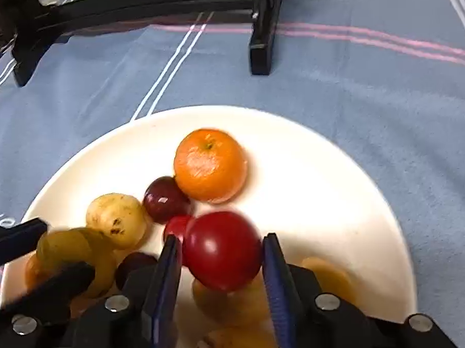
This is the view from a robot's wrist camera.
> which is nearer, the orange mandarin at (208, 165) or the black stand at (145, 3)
orange mandarin
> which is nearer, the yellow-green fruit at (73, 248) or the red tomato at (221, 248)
red tomato
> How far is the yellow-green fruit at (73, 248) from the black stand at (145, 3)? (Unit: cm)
28.7
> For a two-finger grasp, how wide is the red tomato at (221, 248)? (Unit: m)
0.028
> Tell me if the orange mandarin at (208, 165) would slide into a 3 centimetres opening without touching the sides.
No.
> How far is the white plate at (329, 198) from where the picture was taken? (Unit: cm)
17.3
